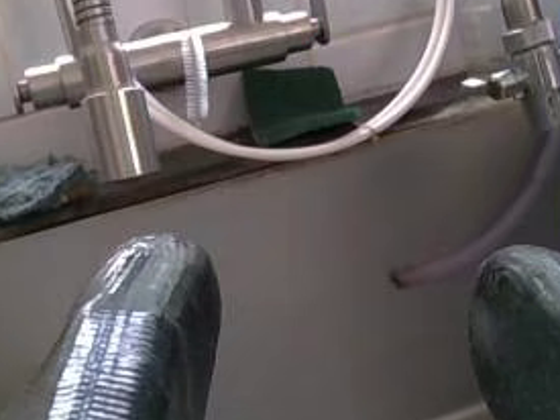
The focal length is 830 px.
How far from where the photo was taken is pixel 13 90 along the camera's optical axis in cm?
51.4

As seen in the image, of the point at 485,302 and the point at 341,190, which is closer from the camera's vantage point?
the point at 485,302

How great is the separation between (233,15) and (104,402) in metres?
0.45

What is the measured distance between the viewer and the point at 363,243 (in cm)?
54.1

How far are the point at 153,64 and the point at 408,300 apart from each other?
0.766 ft

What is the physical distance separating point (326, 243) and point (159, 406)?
470 mm

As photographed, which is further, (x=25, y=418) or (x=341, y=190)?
(x=341, y=190)

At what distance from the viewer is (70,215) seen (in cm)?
47.3

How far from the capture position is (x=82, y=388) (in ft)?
0.21

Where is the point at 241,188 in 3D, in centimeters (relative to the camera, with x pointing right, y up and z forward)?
(-2.4, 1.3, 50.7)

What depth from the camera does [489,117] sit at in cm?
53.7

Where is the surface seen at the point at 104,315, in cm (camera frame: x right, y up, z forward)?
(-1.6, -1.0, 7.4)

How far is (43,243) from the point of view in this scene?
47.9cm

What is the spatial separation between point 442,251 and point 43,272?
261 mm

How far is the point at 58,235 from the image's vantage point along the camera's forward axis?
479 millimetres

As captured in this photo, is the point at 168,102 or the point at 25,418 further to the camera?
the point at 168,102

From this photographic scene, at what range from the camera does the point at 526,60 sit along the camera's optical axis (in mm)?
403

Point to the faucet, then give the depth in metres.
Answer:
[113, 66], 0.297 metres
